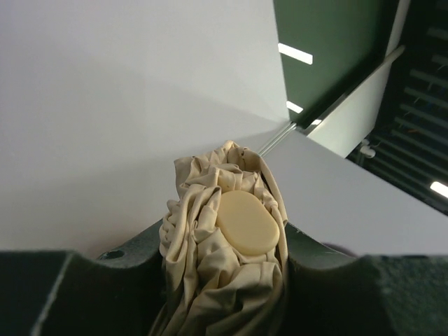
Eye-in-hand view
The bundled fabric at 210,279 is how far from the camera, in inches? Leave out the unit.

3.0

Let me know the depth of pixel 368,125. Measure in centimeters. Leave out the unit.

220.7

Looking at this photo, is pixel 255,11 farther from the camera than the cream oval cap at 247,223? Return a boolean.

true

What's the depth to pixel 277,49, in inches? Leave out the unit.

34.3

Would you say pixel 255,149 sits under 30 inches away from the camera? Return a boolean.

false

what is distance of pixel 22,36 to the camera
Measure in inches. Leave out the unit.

17.8

